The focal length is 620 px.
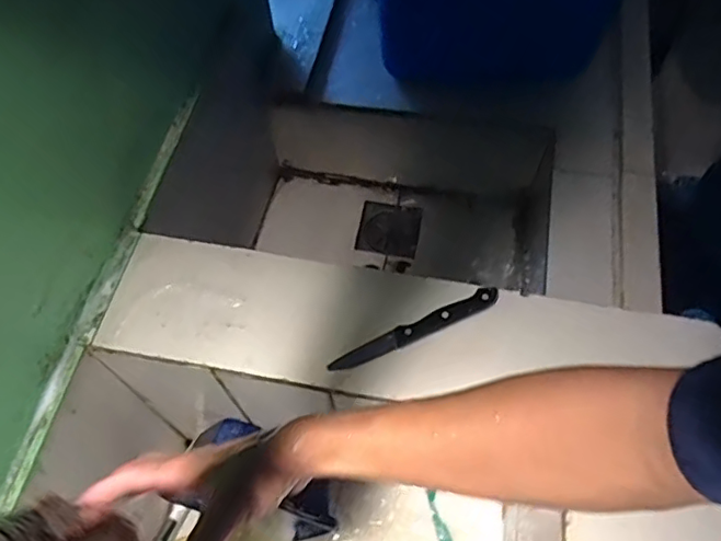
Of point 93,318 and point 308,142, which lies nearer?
point 93,318

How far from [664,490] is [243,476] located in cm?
24.9

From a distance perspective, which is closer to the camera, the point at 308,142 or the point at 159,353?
the point at 159,353

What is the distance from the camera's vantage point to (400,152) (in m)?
1.07

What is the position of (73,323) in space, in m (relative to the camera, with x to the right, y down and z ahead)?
(-0.288, 0.053, 0.619)

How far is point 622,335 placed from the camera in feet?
1.95

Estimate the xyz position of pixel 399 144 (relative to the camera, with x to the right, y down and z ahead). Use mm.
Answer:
(67, -217, 1056)

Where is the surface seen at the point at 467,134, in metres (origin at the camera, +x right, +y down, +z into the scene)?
(0.171, -0.219, 0.987)

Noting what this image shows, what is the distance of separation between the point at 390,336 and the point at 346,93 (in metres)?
0.55

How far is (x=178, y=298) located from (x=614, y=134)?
0.68 metres

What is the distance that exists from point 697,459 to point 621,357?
0.996 ft

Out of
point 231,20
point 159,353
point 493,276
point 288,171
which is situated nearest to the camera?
point 159,353

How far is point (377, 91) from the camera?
3.278ft

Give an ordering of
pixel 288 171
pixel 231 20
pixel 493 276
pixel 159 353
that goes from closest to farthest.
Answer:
pixel 159 353
pixel 231 20
pixel 493 276
pixel 288 171

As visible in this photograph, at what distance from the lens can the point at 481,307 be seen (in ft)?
1.98

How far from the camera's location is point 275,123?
1069 millimetres

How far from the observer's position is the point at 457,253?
3.533 feet

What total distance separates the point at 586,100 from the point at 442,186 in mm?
276

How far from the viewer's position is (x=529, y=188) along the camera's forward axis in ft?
3.39

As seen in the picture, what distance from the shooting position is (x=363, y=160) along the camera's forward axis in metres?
1.10

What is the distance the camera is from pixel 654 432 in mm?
338

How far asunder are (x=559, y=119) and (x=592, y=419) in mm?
686

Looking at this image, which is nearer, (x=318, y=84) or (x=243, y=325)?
(x=243, y=325)
